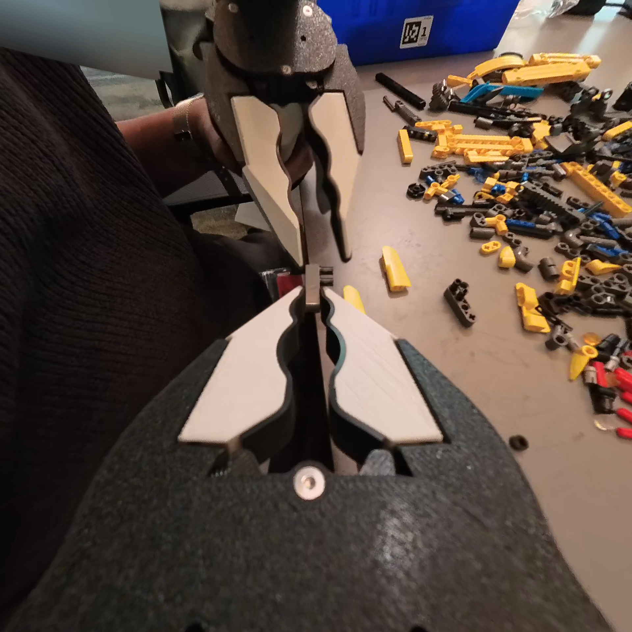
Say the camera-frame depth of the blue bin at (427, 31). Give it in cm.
37.3 cm
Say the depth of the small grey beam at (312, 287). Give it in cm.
14.7 cm
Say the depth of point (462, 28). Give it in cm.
37.6 cm
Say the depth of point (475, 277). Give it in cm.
19.7 cm
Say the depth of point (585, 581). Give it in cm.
11.4 cm
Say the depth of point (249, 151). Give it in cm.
15.0 cm
